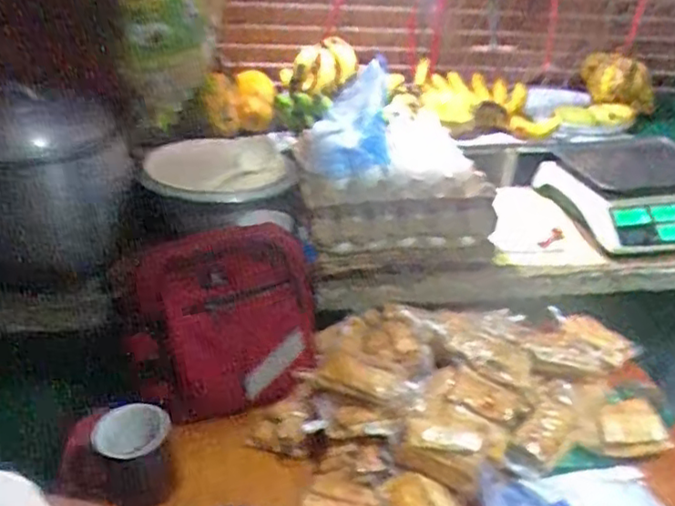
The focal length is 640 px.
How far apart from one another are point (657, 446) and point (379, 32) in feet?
2.691

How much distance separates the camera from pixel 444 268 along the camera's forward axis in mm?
986

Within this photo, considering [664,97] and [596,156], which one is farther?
[664,97]

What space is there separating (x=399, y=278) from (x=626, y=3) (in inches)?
27.05

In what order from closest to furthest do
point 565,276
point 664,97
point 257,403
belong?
point 257,403, point 565,276, point 664,97

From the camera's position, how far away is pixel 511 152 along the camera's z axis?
1.169 meters

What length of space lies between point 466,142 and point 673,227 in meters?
0.373

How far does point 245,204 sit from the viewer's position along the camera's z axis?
3.188ft

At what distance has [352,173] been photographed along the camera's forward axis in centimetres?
95.3

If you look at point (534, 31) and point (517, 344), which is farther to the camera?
point (534, 31)

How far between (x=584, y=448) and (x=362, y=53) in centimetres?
77.0

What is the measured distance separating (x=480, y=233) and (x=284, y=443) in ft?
1.385

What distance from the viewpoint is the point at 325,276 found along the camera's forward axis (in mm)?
962

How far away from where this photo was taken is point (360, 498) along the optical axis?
0.740m

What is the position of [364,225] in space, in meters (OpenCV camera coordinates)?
(0.040, -0.041, 0.943)

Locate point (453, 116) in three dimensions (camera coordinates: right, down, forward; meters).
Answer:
(0.203, -0.240, 1.129)

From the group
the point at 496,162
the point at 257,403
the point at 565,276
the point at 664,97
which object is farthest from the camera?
the point at 664,97

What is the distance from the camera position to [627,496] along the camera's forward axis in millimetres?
773

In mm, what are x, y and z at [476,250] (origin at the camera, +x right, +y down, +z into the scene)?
(212, -3, 980)

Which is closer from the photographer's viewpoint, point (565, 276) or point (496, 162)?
point (565, 276)

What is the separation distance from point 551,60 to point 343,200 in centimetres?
59.8

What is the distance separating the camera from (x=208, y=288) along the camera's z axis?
896 mm

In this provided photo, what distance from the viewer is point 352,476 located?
30.56 inches
